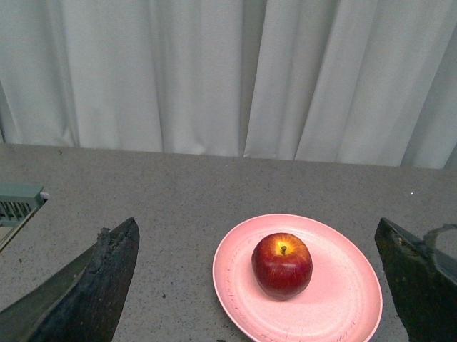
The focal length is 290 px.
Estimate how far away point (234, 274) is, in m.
0.406
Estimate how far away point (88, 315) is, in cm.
7.0
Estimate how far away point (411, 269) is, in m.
0.081
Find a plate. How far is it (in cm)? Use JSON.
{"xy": [338, 309], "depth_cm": 37.1}
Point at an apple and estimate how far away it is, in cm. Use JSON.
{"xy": [281, 261], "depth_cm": 34.7}
